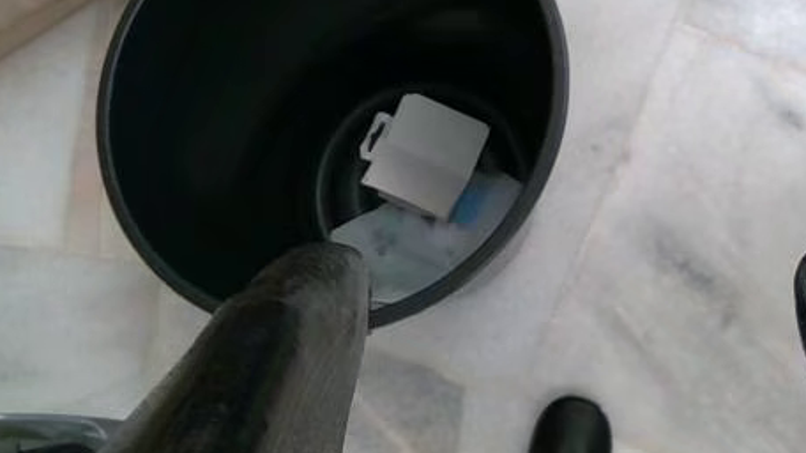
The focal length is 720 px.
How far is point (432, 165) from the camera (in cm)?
66.8
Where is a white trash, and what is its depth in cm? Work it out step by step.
Location: (419, 158)
Endpoints: (372, 132), (470, 176)
Apparent size = √((470 − 372)² + (176 − 132)²) = 107 px
True size ≈ 10.3 cm
Depth = focal length × true size ÷ apparent size = 720 × 10.3 ÷ 107 = 69.3 cm
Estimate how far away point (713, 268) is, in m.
0.65
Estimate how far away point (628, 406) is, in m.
0.64
